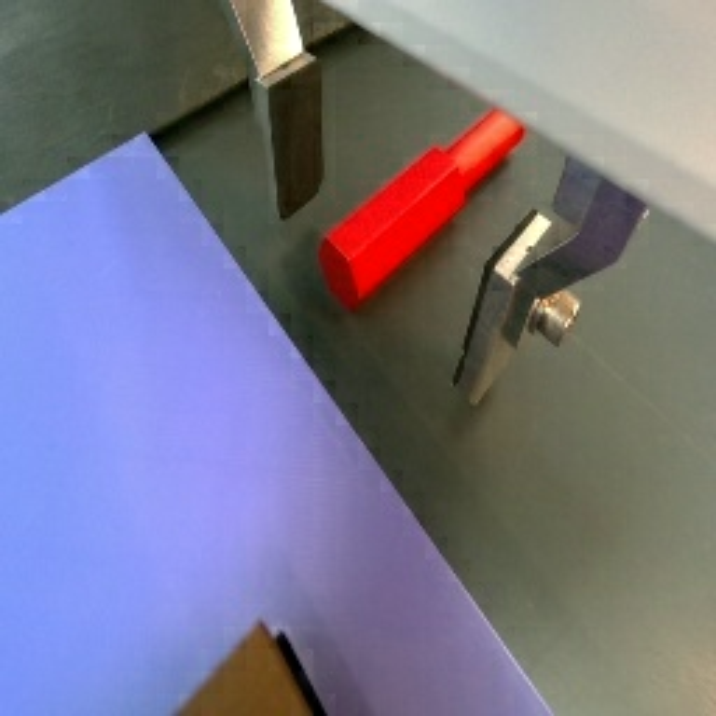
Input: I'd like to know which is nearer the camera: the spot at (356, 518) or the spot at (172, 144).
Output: The spot at (356, 518).
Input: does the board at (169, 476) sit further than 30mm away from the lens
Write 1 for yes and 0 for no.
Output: 1
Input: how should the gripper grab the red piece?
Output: close the fingers across its thick faceted sides
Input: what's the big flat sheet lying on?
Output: it's lying on the dark grey surface.
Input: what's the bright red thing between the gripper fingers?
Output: it's a red peg-like piece with a thick faceted body and a narrower round end.
